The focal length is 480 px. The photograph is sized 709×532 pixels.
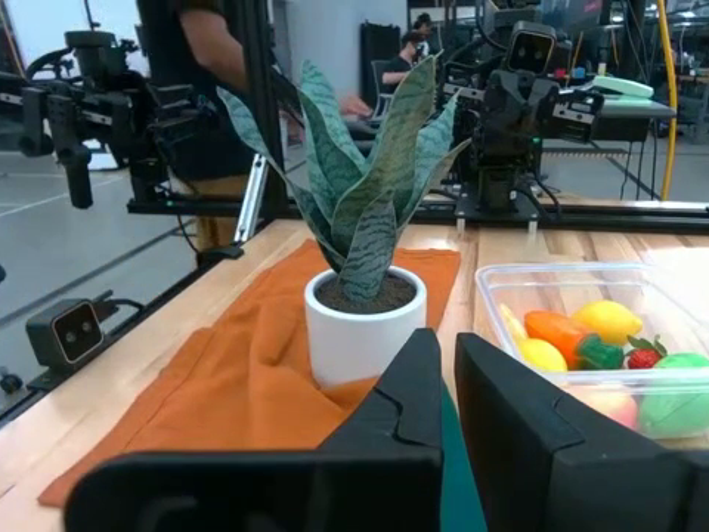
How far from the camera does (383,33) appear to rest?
4604 millimetres

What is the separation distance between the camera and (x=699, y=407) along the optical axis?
269mm

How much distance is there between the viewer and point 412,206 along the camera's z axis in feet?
1.07

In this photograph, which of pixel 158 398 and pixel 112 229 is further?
pixel 112 229

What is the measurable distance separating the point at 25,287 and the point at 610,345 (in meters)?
2.63

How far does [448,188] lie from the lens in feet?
2.80

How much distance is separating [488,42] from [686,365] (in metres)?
0.46

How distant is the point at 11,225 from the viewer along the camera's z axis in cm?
324.4

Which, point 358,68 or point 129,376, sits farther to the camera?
point 358,68

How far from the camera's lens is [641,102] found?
90.0 cm

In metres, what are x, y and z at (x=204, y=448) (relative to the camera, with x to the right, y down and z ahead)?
(-0.098, 0.120, 0.323)

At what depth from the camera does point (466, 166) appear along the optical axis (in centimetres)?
79.6

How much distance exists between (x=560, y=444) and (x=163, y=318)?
503 millimetres

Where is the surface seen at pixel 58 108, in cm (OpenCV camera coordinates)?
(-36.0, -19.2, 61.5)

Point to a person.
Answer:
(219, 61)

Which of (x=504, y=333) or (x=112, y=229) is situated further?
(x=112, y=229)

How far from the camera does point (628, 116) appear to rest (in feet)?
2.94

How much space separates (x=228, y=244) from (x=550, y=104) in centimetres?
47.2
